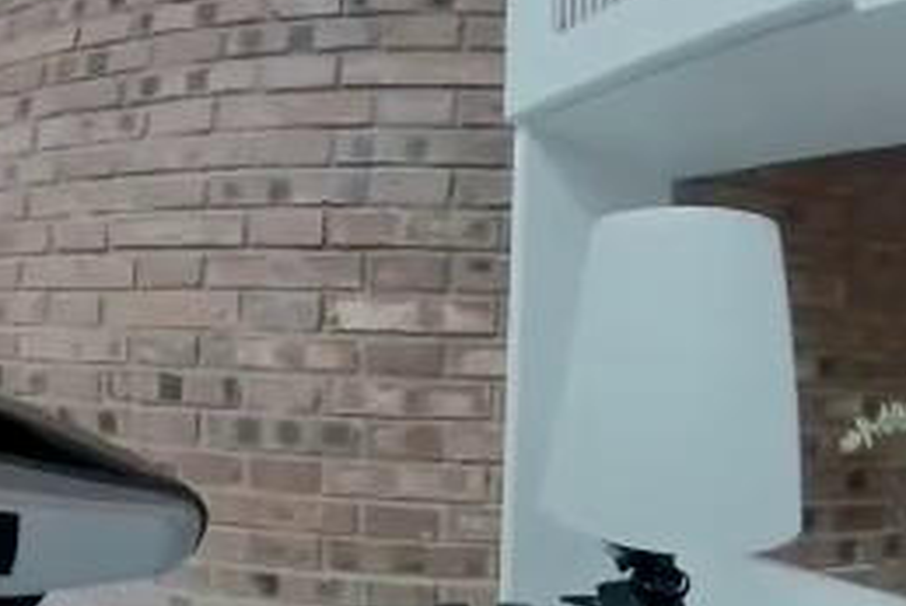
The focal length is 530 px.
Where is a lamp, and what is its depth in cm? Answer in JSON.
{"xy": [680, 422], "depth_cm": 24.7}
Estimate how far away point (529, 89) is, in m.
0.42
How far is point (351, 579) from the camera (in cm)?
72.9
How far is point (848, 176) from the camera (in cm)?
70.6
